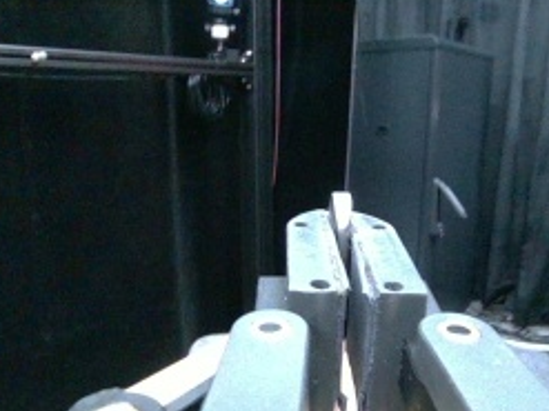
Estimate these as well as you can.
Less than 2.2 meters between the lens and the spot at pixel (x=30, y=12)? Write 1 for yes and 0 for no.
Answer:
1
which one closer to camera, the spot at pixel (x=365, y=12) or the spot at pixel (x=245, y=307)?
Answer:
the spot at pixel (x=245, y=307)
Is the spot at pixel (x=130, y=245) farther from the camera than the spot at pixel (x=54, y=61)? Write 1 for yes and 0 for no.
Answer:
1
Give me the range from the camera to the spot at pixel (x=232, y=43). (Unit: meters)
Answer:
1.47 meters
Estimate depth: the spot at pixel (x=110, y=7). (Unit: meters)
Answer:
1.23 meters
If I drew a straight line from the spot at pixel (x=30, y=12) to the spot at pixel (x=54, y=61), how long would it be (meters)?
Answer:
0.12 meters
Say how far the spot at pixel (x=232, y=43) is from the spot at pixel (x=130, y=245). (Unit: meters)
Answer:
0.67 meters
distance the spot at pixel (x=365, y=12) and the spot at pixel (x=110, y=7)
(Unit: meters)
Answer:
1.43 meters
